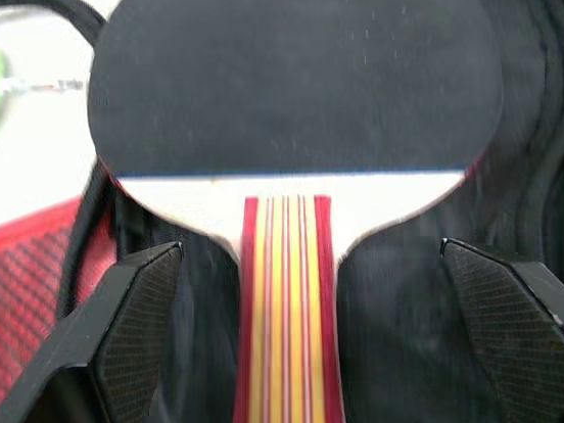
The estimated depth of the surface at x=52, y=214 from the camera is 0.15m.
Checking the surface at x=293, y=252 against the surface at x=333, y=66, the one with less depth is the surface at x=293, y=252.
A straight line from the surface at x=178, y=176 to the surface at x=388, y=362 would be 0.08m long.
The camera's distance to the surface at x=388, y=362 comes out to 0.12m.
